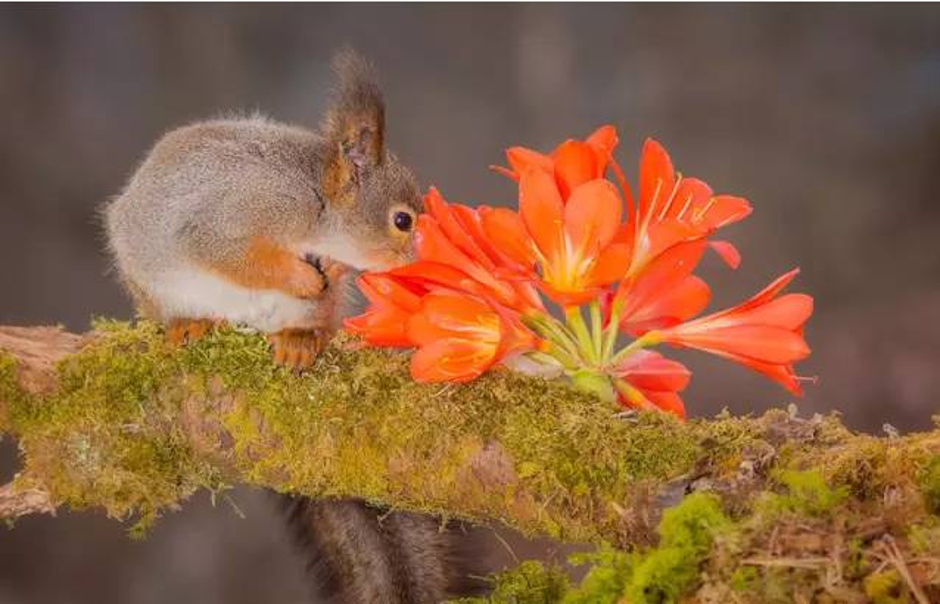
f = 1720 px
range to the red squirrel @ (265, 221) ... 34.4 inches
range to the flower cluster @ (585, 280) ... 27.6 inches
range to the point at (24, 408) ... 29.8 inches
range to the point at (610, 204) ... 27.5 inches
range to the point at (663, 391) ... 29.9 inches
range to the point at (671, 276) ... 28.7 inches
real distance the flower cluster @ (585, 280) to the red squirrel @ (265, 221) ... 9.2 inches
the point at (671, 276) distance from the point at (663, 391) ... 2.3 inches
